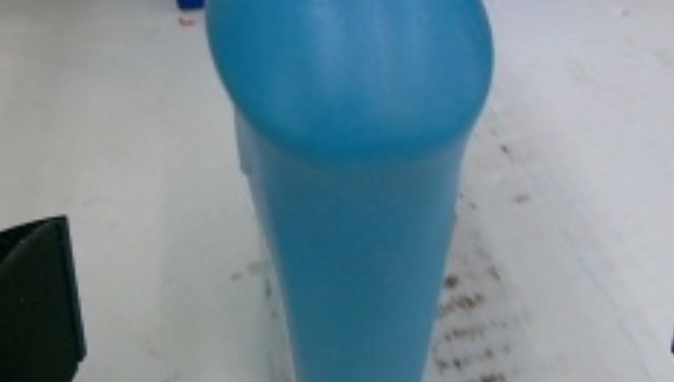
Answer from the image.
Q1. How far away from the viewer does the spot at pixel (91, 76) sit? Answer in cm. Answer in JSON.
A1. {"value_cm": 35.2}

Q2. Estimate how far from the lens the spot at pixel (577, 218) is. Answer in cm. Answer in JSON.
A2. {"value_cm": 29.0}

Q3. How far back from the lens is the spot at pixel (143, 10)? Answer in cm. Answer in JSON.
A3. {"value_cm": 39.4}

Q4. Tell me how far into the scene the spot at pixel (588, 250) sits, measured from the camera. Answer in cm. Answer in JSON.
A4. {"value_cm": 27.9}

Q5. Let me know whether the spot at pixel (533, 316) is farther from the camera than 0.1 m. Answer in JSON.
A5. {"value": true}

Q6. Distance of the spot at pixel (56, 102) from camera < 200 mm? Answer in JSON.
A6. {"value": false}

